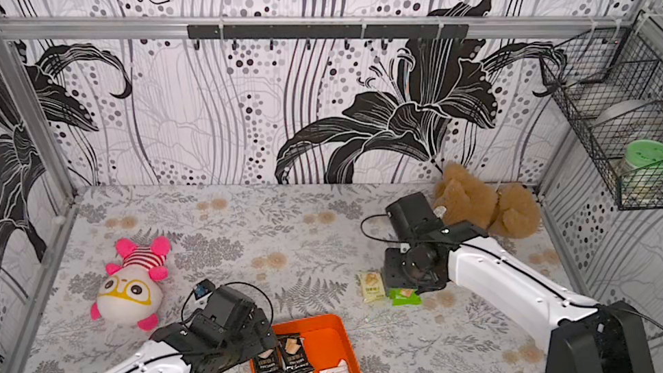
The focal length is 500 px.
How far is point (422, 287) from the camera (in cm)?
84.1
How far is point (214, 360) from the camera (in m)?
0.643
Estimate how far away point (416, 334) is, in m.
0.987
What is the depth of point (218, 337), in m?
0.676
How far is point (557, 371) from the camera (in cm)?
50.1
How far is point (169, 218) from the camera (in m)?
1.184
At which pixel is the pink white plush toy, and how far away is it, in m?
(128, 288), 0.964 m
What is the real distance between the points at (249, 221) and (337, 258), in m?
0.224
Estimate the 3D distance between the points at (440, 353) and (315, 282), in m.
0.286
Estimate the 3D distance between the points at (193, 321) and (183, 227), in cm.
50.8
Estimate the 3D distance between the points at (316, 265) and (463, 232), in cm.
46.1
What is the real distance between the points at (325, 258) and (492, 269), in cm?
52.8
